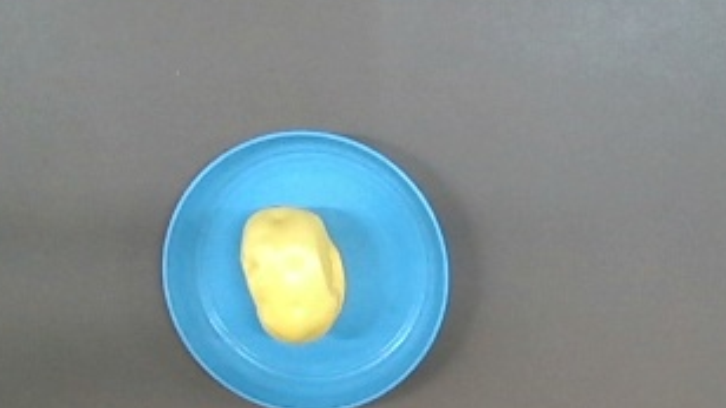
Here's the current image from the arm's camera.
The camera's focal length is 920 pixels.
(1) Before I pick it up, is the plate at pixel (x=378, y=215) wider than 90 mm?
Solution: yes
